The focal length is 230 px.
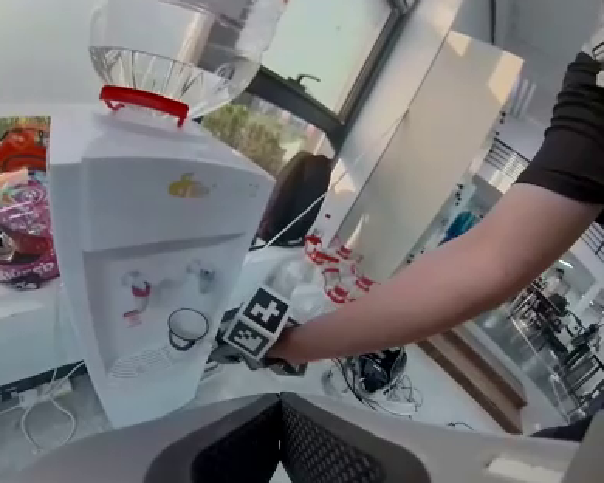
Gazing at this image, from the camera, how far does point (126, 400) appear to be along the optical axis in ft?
1.24

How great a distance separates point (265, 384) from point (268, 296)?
0.78 m

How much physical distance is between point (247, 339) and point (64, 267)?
0.800ft

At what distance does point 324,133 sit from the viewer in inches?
54.67

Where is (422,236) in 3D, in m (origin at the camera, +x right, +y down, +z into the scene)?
(0.643, -0.040, 1.201)

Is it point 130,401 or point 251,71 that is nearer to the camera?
point 251,71

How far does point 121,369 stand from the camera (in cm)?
32.7

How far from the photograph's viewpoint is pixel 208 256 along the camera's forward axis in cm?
38.3

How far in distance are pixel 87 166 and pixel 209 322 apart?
42.2 cm

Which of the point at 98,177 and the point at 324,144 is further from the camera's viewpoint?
the point at 324,144

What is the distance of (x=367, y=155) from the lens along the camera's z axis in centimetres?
131.3

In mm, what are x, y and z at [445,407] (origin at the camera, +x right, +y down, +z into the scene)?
(1011, 1092, 1231)

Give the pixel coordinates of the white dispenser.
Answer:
(151, 248)

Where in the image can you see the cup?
[188, 327]

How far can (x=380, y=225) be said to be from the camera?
1.29 meters

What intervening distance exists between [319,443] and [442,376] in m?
2.00

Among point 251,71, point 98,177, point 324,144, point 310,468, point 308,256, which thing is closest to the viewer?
point 310,468

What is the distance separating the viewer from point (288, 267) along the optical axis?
111.2cm

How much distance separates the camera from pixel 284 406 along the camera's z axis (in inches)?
3.33
